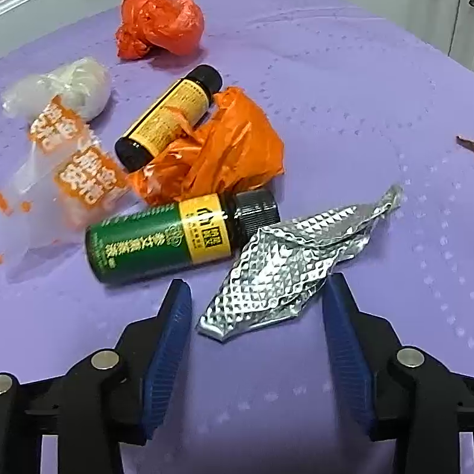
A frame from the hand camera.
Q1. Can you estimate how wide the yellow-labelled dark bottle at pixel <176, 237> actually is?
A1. 22mm

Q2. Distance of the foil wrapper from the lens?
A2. 123mm

